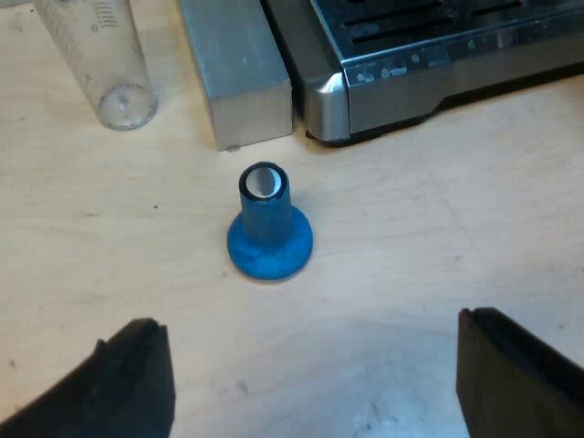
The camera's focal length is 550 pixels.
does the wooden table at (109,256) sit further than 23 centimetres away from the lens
Yes
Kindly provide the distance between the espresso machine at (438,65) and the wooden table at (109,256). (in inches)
The wooden table at (109,256) lies at a distance from the espresso machine at (438,65) of about 9.0 inches.
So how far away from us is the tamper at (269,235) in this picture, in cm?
The tamper at (269,235) has a depth from the camera of 29.5 centimetres.
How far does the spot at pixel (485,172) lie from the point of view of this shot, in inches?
The spot at pixel (485,172) sits 14.1 inches from the camera.
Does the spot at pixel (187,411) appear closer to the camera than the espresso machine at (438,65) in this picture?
Yes
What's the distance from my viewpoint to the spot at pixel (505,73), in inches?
In this image, the depth of the spot at pixel (505,73) is roughly 14.1 inches.
